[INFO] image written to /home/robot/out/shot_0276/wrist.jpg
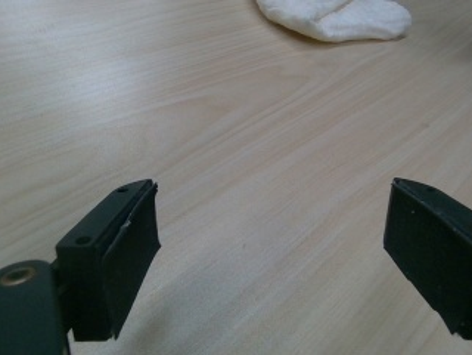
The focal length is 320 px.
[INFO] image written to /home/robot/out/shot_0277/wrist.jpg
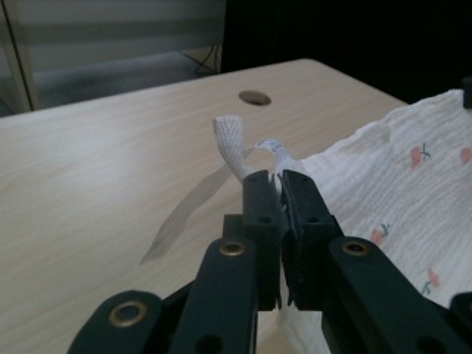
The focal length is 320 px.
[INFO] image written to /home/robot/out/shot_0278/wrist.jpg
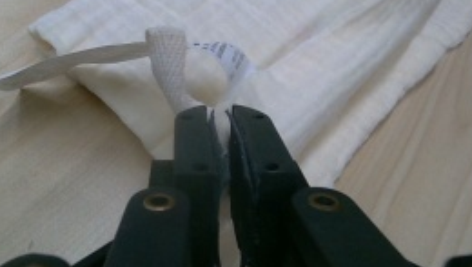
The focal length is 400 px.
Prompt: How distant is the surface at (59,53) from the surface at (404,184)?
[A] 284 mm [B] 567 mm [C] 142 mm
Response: [C] 142 mm

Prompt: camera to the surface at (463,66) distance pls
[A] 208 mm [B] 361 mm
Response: [A] 208 mm

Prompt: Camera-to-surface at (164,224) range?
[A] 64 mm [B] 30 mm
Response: [A] 64 mm

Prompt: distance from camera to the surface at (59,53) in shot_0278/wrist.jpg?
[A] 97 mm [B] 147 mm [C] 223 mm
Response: [B] 147 mm

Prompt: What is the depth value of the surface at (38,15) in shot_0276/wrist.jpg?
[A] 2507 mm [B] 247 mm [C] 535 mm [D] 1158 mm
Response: [B] 247 mm

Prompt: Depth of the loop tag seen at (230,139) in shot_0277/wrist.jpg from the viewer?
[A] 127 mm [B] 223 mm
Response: [A] 127 mm

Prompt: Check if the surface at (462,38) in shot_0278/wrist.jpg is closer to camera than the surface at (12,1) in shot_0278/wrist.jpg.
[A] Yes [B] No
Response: [B] No

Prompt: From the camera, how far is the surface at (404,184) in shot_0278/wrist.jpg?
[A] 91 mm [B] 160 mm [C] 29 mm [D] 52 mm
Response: [B] 160 mm

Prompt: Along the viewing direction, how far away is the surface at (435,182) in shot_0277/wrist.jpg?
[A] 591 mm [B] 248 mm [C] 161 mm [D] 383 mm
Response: [B] 248 mm

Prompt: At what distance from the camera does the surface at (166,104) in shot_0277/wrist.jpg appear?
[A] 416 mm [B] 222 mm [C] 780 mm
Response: [A] 416 mm

